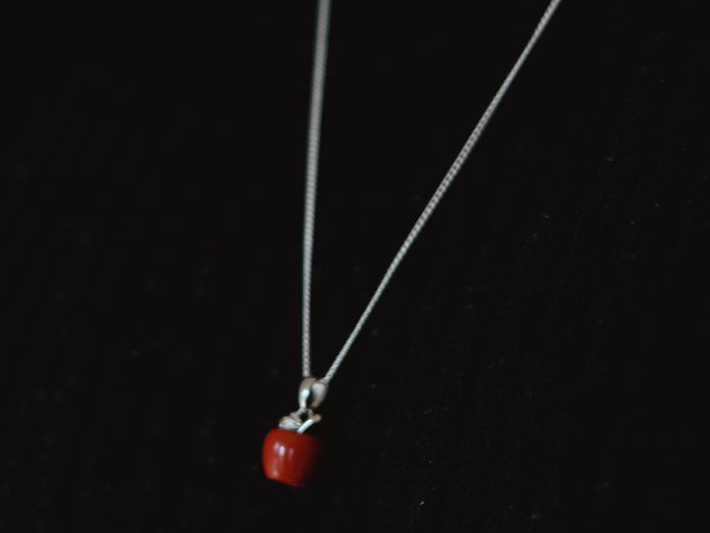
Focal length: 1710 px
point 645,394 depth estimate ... 247 millimeters
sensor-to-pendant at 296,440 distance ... 259 millimeters
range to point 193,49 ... 304 millimeters
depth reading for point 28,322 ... 292 millimeters
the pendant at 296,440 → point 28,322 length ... 58 millimeters
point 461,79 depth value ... 282 millimeters
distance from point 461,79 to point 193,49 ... 51 millimeters
